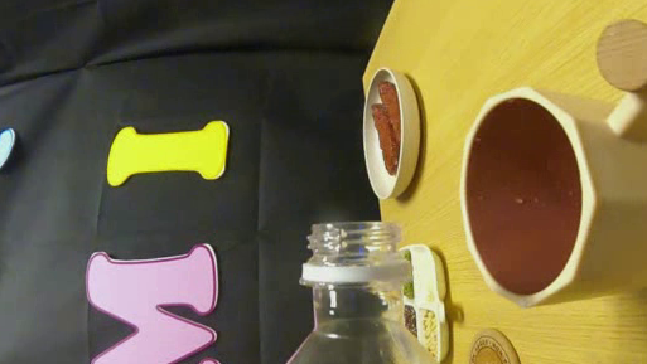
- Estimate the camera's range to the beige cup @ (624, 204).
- 3.7 inches
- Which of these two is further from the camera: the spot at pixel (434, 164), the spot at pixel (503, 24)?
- The spot at pixel (434, 164)
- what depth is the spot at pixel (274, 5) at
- 37.4 inches
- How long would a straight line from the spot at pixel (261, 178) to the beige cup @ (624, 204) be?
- 31.9 inches
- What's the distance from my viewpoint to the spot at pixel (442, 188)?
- 17.1 inches
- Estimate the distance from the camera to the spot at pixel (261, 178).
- 34.4 inches
